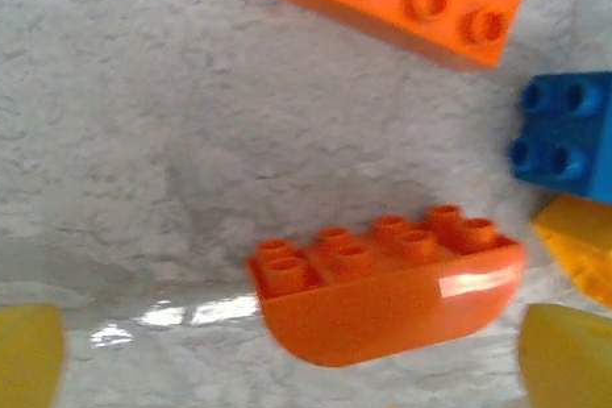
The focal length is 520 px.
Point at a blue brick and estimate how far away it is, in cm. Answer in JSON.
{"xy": [596, 137], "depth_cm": 12.3}
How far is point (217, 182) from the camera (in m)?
0.137
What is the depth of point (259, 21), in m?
0.136
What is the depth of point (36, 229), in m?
0.130
